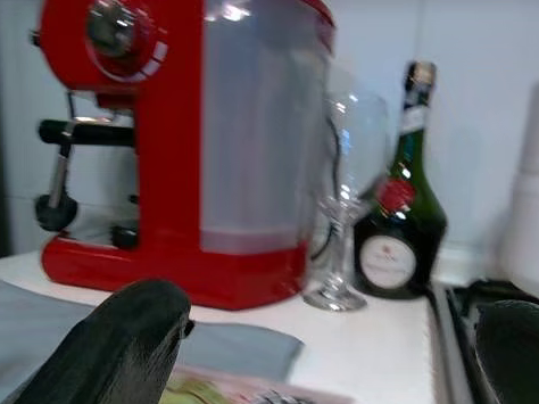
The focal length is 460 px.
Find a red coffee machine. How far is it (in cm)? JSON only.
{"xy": [217, 79], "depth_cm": 37.8}
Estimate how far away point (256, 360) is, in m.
0.307
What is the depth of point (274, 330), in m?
0.361
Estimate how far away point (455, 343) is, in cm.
35.3
